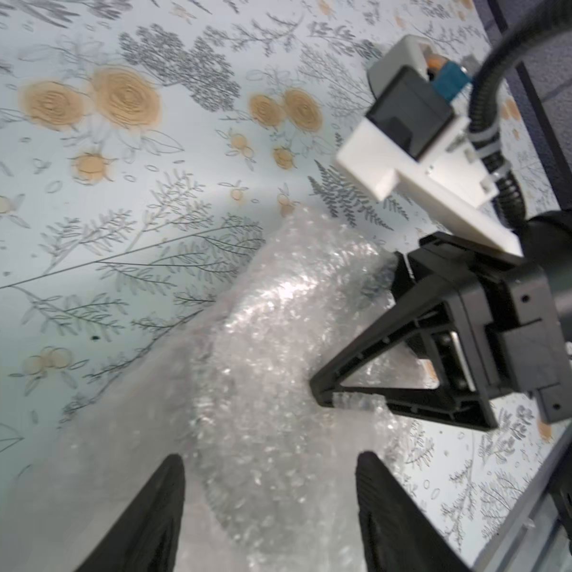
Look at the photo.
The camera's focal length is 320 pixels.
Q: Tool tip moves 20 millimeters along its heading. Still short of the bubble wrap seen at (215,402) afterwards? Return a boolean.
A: True
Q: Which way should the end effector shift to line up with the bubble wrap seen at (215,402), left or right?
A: The bubble wrap seen at (215,402)? left.
